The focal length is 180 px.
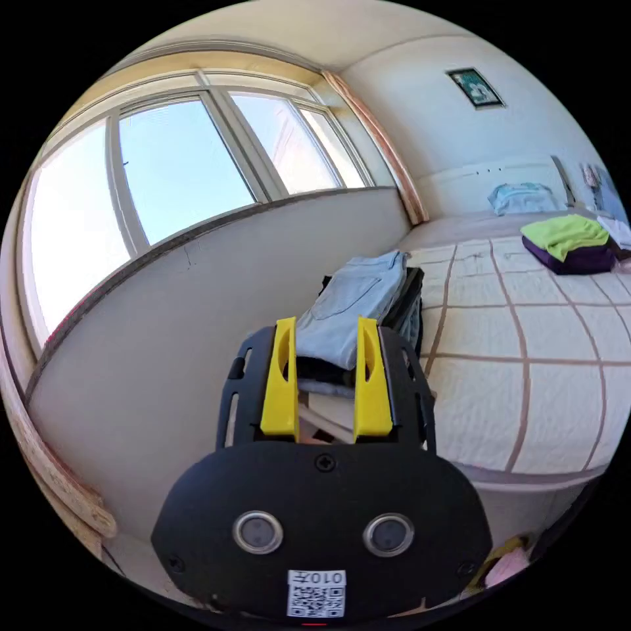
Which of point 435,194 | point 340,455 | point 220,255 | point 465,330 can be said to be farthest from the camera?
point 435,194

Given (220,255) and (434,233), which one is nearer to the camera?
(220,255)

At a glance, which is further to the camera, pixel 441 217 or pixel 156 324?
pixel 441 217

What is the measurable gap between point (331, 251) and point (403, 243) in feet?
2.797

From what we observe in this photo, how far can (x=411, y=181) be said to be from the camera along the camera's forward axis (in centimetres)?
168.4

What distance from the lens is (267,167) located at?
1040mm

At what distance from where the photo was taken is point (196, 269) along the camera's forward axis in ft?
2.428

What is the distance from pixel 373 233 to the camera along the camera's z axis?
147.7 cm

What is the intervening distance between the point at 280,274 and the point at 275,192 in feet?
2.132

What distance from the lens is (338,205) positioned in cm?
126.6

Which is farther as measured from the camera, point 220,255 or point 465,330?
point 220,255

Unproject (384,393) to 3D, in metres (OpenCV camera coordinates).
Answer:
(0.029, 0.031, 0.074)

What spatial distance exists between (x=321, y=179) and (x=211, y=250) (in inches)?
50.45

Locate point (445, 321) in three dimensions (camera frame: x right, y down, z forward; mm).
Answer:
(408, -4, 501)

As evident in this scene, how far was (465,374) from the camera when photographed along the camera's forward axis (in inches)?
12.85

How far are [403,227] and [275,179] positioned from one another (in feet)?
5.048

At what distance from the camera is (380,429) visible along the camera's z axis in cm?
6.1

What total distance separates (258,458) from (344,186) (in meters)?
2.068

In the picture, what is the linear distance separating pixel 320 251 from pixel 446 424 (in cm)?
111.8

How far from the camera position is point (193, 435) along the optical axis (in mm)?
663

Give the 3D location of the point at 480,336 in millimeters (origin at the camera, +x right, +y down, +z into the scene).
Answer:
(441, 39, 377)

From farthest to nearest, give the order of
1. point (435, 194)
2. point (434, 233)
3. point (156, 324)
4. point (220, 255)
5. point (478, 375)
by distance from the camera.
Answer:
point (435, 194) → point (434, 233) → point (220, 255) → point (156, 324) → point (478, 375)

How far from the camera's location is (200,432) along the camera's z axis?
2.251 ft
